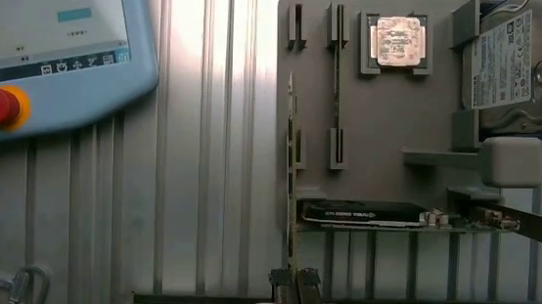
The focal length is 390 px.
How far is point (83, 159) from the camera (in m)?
0.353
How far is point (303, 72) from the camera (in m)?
0.351
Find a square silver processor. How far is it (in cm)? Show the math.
Position in the image: (396, 37)
Edge pixels: (371, 42), (425, 42)
Size in pixels = 425 - 371 = 54 px
Physical size ~ 4.8 cm
Distance from the camera = focal length * physical size / size in pixels = 390 * 4.8 / 54 = 34.7 cm
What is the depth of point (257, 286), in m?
0.357
